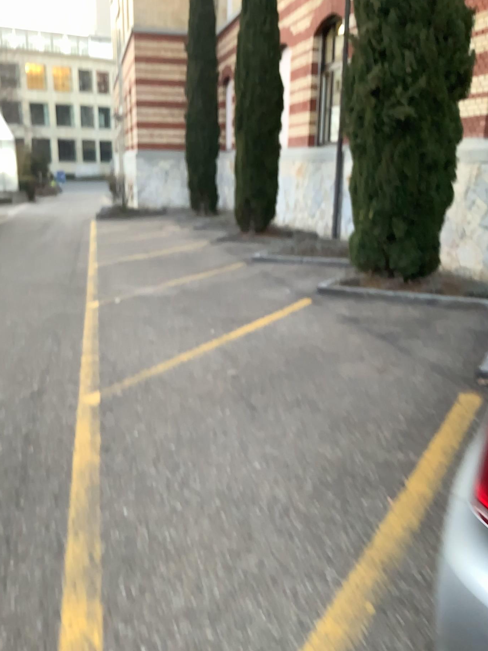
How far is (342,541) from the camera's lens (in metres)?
2.47

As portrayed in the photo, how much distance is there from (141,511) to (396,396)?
2.14m

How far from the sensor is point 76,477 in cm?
298

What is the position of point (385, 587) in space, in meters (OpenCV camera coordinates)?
(0.53, 0.97, 2.16)

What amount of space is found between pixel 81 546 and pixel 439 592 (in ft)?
5.05

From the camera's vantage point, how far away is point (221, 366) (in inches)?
186

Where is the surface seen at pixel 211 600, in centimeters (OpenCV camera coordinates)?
(-12, 100, 212)

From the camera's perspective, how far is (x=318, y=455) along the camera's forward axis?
3201mm

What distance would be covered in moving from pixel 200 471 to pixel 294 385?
1442mm

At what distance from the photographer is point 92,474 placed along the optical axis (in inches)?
119

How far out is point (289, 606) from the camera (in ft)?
6.88

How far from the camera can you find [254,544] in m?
2.44

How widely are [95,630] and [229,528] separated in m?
0.70

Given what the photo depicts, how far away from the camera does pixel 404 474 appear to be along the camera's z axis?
9.78ft

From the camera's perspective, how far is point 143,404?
397 cm

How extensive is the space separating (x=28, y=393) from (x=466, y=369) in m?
3.37

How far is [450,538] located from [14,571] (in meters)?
1.73

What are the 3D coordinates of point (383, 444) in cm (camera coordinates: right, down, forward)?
(80, 68, 334)
